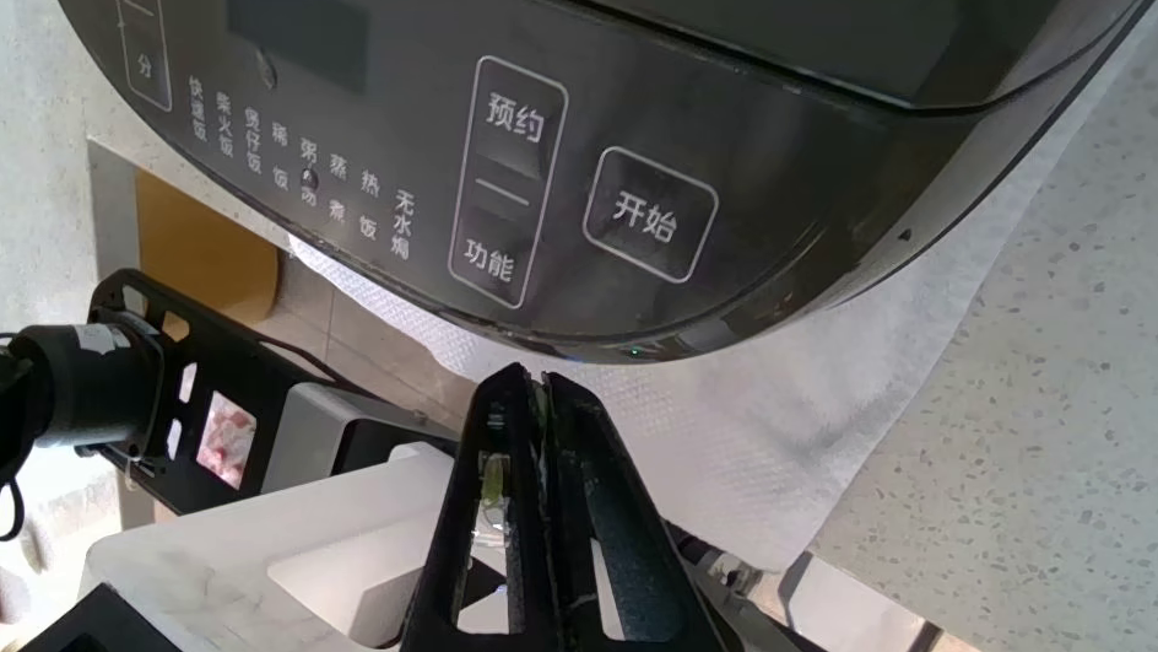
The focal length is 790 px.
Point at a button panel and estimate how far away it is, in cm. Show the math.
Pixel: (606, 171)
Edge pixels: (590, 191), (705, 240)
Size in the image = sqrt((705 - 590)^2 + (240 - 191)^2) = 125 px
True size: about 2.2 cm
Distance from the camera = focal length * true size / size in the image = 790 * 2.2 / 125 = 13.9 cm
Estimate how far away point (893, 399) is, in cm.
31.6
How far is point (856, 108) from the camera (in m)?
0.111
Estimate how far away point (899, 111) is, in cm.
10.8
